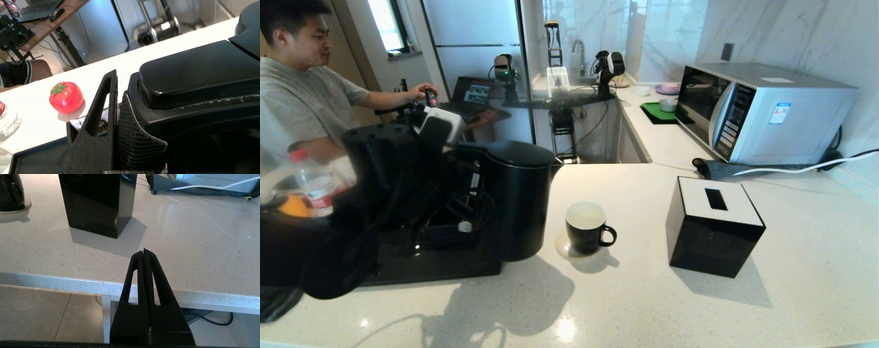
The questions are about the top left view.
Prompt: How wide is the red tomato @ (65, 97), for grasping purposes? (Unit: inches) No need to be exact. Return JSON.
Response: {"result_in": 3}

